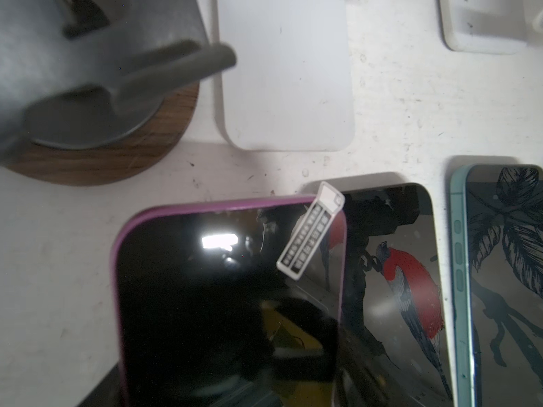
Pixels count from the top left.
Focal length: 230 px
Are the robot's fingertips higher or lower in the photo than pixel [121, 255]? lower
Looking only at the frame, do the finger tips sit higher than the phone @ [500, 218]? no
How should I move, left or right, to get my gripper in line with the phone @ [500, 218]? right
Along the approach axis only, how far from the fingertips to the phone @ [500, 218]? 5.5 centimeters
